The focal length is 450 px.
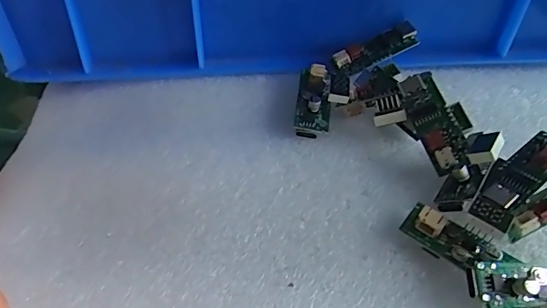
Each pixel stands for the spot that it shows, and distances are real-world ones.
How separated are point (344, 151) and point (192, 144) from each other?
0.059 m

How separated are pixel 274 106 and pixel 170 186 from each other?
0.057m

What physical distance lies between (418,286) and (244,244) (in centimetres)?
5.5

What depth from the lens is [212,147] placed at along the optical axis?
175 mm

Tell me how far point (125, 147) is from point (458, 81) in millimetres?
152

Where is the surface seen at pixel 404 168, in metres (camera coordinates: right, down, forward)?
(0.049, 0.006, 0.170)

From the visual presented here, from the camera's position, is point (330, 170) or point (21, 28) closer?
point (330, 170)

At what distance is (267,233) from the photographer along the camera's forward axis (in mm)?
148

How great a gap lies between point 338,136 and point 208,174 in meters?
0.056

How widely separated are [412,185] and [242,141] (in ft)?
0.216

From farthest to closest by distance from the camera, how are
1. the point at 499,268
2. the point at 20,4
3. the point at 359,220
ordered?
1. the point at 20,4
2. the point at 359,220
3. the point at 499,268

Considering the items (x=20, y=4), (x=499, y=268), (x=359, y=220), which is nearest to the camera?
(x=499, y=268)

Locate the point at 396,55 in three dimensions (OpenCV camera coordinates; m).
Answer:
(0.054, -0.043, 0.198)

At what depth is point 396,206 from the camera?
156 mm

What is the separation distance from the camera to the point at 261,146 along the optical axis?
0.177 m

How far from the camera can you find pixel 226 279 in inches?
5.34

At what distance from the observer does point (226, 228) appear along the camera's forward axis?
5.85 inches

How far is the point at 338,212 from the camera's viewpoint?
0.153 metres

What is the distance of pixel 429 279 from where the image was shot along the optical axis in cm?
13.8

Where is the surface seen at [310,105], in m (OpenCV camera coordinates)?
(0.015, -0.020, 0.184)

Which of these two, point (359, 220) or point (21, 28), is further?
point (21, 28)

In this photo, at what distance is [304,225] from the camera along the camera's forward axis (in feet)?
0.492
